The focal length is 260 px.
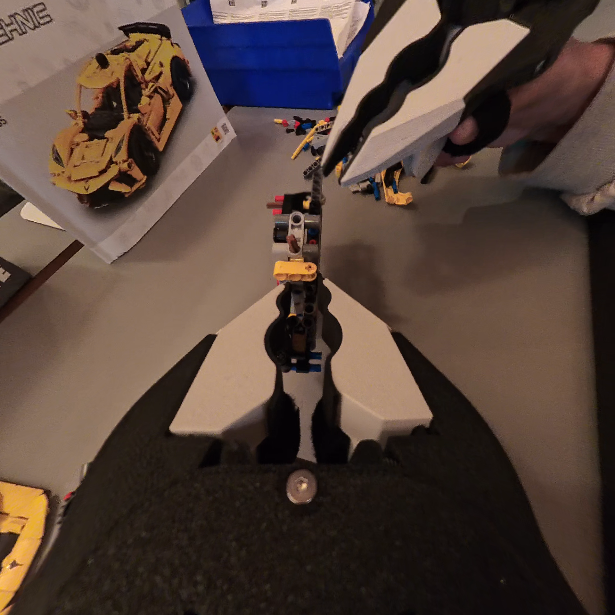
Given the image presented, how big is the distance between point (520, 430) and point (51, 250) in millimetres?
498

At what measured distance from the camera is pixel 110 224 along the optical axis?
274 millimetres

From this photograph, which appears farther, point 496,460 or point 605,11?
point 605,11

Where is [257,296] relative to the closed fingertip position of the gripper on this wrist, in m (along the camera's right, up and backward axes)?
(-0.048, -0.004, -0.093)

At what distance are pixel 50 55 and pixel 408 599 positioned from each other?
0.370 metres

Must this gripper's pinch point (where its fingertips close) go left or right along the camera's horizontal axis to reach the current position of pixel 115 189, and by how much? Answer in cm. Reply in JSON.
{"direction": "left", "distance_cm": 20.1}

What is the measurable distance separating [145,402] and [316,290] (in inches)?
3.62

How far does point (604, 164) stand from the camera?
0.634ft

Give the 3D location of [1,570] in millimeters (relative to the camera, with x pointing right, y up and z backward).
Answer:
(-187, -160, -157)

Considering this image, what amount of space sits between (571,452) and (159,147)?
45.9 centimetres

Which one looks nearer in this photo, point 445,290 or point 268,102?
point 445,290

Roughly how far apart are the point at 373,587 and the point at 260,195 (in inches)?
13.56

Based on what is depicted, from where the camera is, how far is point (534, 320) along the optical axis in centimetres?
20.3

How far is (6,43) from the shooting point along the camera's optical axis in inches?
7.30

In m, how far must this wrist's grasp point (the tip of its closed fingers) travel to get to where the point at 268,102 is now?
0.432

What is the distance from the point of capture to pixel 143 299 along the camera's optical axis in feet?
0.854

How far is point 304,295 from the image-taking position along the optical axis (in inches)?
5.59

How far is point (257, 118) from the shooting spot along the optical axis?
0.421 meters

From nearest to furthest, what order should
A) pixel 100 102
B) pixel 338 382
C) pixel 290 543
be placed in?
1. pixel 290 543
2. pixel 338 382
3. pixel 100 102

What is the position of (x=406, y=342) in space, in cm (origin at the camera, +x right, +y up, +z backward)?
(3.5, -1.2, -9.1)

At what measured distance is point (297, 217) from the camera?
0.138 meters

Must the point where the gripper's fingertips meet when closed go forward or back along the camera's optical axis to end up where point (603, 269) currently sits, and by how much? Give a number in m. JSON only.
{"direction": "forward", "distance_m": 0.055}

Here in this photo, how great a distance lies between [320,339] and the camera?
8.49 inches

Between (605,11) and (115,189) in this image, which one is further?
(605,11)

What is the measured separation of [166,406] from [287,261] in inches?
3.66

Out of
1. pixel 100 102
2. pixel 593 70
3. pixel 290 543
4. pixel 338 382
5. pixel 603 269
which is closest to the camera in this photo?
pixel 290 543

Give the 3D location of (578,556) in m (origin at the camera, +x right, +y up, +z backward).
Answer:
(0.143, -0.132, -0.137)
